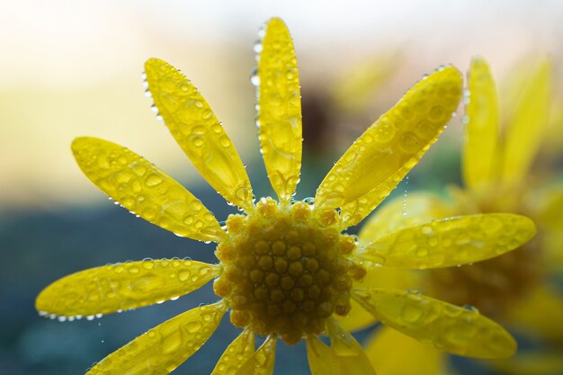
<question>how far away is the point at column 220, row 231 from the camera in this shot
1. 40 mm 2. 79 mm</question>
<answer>2</answer>
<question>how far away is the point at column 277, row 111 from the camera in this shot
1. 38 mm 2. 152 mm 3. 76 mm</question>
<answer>3</answer>
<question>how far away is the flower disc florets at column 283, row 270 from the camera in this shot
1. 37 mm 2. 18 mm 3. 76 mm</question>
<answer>3</answer>
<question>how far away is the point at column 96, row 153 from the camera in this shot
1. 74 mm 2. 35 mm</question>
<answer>1</answer>
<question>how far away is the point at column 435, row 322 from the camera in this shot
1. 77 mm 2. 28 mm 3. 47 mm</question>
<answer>1</answer>
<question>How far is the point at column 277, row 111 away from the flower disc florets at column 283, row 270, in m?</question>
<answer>0.012 m</answer>
